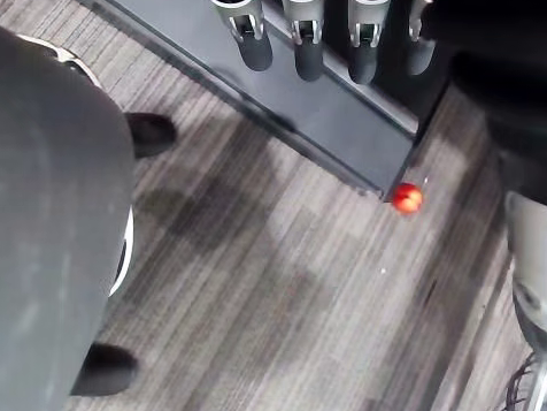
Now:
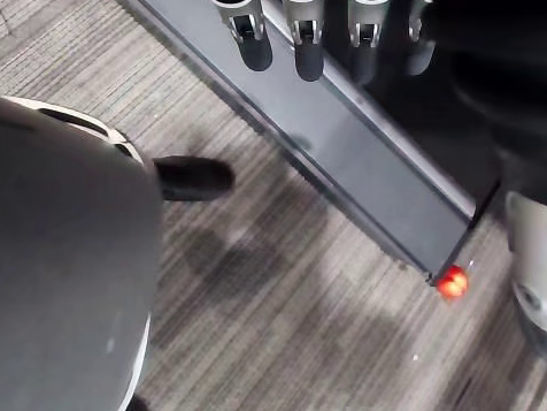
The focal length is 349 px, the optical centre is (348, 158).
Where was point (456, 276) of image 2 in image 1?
[411, 194]
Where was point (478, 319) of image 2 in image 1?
[437, 229]
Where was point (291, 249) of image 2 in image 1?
[250, 191]
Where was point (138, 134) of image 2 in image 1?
hidden
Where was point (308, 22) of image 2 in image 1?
on the gripper
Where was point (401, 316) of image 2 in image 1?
[366, 236]
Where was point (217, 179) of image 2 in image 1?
[160, 134]
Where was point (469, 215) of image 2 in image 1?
[412, 132]
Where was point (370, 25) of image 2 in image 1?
on the gripper
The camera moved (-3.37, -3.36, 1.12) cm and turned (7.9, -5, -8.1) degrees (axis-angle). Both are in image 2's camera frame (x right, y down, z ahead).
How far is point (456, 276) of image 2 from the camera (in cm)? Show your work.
In image 1: (411, 194)
Lens distortion: small
With the camera's turn undone = (411, 194) rotated by (-7.9, 5, 8.1) degrees = (436, 256)
Disparity in x = 436 − 456 = -20 px
Pixels from centre = 436 − 348 = 88 px
Depth = (focal length × move right − pixels from centre × move ahead) / disparity = (349 × (-3.37) − 88 × 1.12) / (-20) = (-1176.13 − 98.56) / (-20) = -1274.69 / (-20) = 63.7 cm
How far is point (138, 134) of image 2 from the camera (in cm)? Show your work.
In image 1: hidden, so can't triangulate
Depth by eye ≈ 51.3 cm
